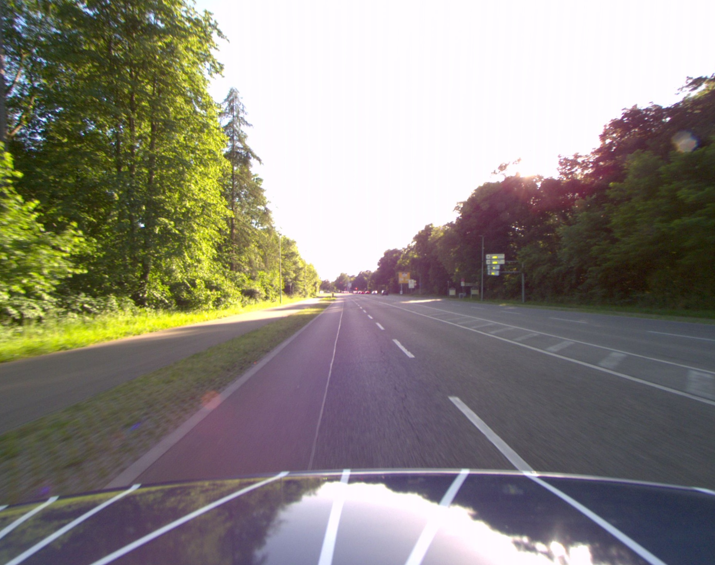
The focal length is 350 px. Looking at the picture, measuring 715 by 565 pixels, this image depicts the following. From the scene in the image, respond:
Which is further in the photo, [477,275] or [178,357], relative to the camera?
[477,275]

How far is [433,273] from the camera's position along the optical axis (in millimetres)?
75589

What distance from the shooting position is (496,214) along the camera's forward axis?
44.8 meters

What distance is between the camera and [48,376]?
692 cm

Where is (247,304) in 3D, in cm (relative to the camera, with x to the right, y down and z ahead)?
(-995, 206, 3120)

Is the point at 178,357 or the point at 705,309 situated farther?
the point at 705,309

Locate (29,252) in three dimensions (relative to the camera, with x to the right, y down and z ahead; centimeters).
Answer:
(-850, -76, 885)

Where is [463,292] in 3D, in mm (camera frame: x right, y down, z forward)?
(21003, 2053, 70586)

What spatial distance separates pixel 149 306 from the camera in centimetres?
1802

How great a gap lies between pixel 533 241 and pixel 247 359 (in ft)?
113

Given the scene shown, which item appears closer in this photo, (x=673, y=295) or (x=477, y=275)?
(x=673, y=295)

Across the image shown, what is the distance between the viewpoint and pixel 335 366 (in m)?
7.71

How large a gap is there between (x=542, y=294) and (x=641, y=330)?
23.0 m

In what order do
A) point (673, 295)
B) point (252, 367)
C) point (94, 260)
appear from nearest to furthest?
point (252, 367)
point (94, 260)
point (673, 295)

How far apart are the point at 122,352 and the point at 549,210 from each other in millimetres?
33409

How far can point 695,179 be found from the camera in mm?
17452

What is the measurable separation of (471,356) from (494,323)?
828 centimetres

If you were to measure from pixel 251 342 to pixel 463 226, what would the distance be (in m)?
42.7

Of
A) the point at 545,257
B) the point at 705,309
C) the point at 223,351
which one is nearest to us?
the point at 223,351

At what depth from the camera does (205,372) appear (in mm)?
7299

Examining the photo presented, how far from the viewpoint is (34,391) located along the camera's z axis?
5898mm

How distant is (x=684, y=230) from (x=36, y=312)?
25.2m

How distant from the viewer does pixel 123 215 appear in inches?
607
